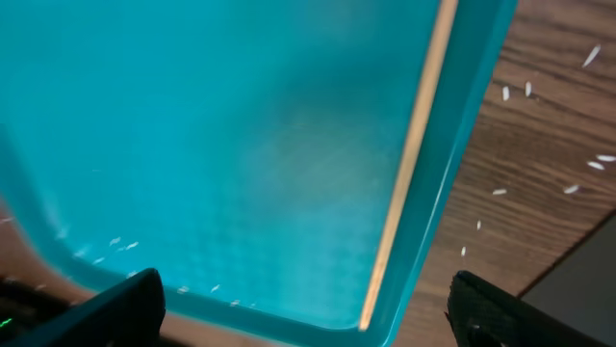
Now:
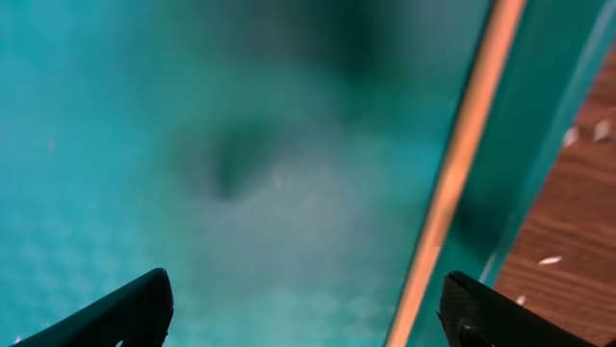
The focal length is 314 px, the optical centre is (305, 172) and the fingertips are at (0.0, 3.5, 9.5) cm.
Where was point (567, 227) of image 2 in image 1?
[510, 165]
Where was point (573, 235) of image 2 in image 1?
[515, 171]
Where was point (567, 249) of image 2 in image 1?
[511, 182]
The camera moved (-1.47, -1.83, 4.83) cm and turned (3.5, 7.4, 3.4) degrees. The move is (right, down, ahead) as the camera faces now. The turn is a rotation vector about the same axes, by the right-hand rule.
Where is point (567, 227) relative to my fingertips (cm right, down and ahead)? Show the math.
Match in image 1: (510, 165)
Lens distortion: small
With the camera's turn undone = (510, 165) rotated by (-3.5, -7.4, -3.4) degrees = (456, 174)
Shift in x = 456 − 567 = -111 px
Pixels from centre = 456 − 305 = 151 px
Depth = (focal length × move right − pixels from centre × move ahead) ÷ shift = (314 × (-1.47) − 151 × 4.83) ÷ (-111) = (-461.58 − 729.33) ÷ (-111) = -1190.91 ÷ (-111) = 10.7 cm
Right of the camera ≈ 9.1 cm
Down from the camera ≈ 1.9 cm
From the fingertips = (right, down, depth) − fingertips = (9.1, 1.9, 10.7) − (0.0, 3.5, 9.5) = (9.1, -1.6, 1.2) cm
If I closed now, would that point be between the fingertips? no
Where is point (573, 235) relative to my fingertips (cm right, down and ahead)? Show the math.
Match in image 1: (515, 171)
Lens distortion: small
With the camera's turn undone = (515, 171) rotated by (-3.5, -7.4, -3.4) degrees = (461, 179)
Shift in x = 461 − 573 = -112 px
Pixels from centre = 461 − 305 = 156 px
Depth = (focal length × move right − pixels from centre × move ahead) ÷ shift = (314 × (-1.47) − 156 × 4.83) ÷ (-112) = (-461.58 − 753.48) ÷ (-112) = -1215.06 ÷ (-112) = 10.8 cm
Right of the camera = (x − centre x) × depth ÷ focal length = (573 − 305) × 10.8 ÷ 314 = 9.2 cm
Down from the camera = (y − centre y) × depth ÷ focal length = (235 − 172) × 10.8 ÷ 314 = 2.2 cm
From the fingertips = (right, down, depth) − fingertips = (9.2, 2.2, 10.8) − (0.0, 3.5, 9.5) = (9.2, -1.3, 1.3) cm
If I closed now, would that point be between the fingertips? no
